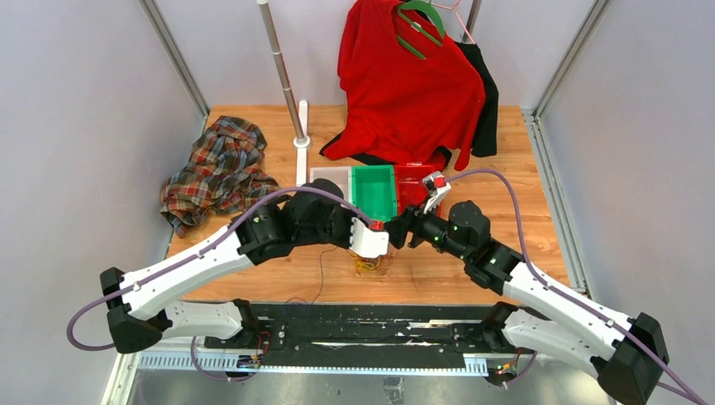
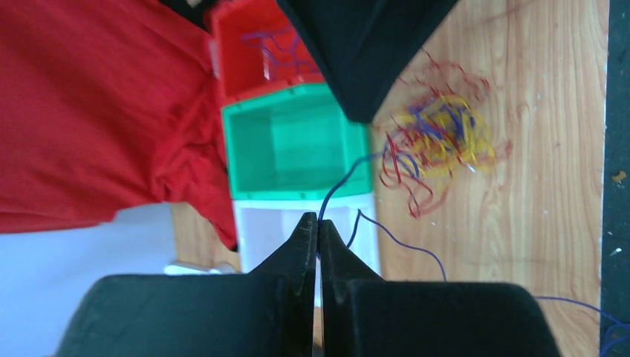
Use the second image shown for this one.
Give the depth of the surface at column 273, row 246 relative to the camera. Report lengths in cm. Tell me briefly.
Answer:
46.7 cm from the camera.
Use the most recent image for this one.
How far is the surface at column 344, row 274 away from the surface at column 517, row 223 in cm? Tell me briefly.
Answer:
My estimate is 28.2 cm.
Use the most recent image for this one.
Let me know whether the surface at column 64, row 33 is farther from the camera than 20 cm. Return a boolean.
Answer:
True
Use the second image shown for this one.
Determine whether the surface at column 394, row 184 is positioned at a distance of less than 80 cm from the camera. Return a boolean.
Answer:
True
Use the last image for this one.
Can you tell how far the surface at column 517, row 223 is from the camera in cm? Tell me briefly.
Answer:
Its depth is about 29.9 cm.
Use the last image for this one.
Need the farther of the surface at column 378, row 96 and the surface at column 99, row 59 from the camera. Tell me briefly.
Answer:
The surface at column 99, row 59 is further away.
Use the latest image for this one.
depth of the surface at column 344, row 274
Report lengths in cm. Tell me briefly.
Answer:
I'd say 8.1 cm.
